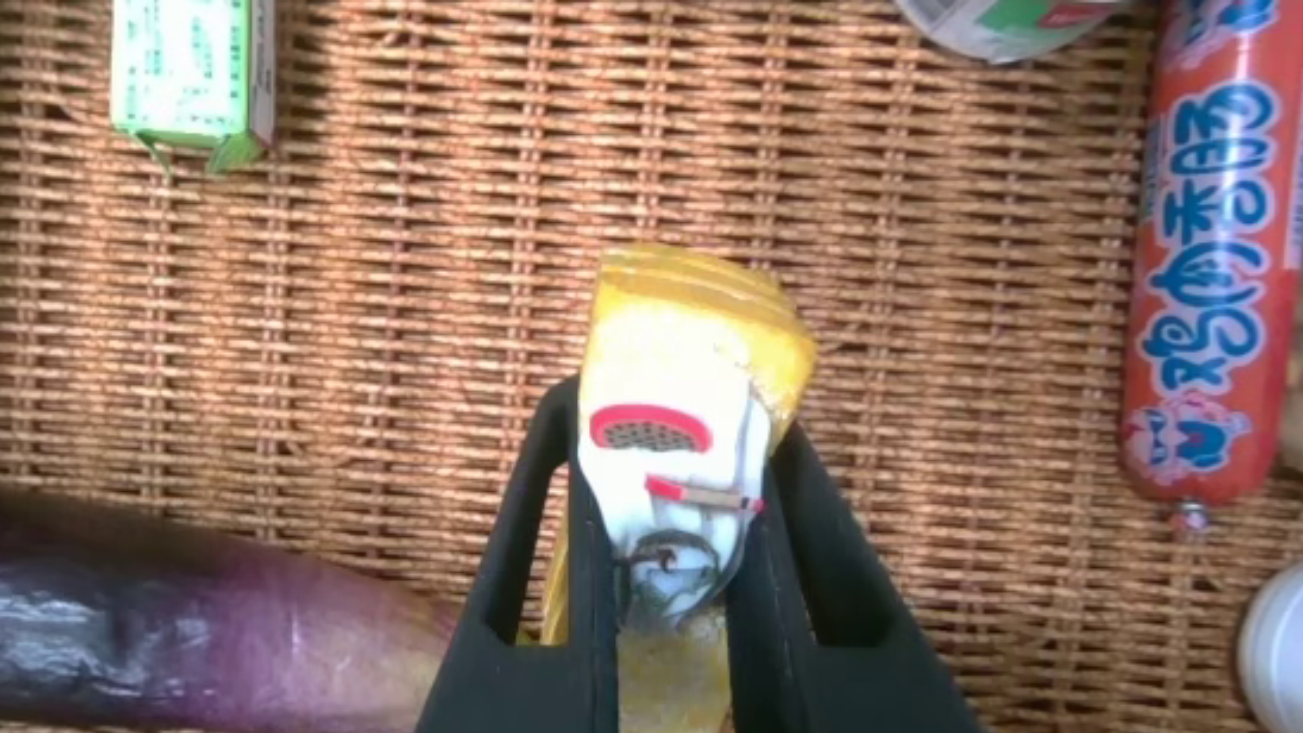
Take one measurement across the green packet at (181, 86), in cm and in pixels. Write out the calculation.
Real size ≈ 3.2 cm
Opposite edges: (110, 86), (274, 86)
Size in pixels = 274 − 110 = 164 px
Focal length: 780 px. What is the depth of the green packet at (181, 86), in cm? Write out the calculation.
Depth = focal length × real size ÷ size in pixels = 780 × 3.2 ÷ 164 = 15.2 cm
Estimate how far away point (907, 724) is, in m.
0.069
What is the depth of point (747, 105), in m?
0.182
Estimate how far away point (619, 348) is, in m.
0.086
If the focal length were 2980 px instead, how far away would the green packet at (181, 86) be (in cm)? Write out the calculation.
Depth = focal length × real size ÷ size in pixels = 2980 × 3.2 ÷ 164 = 58.1 cm
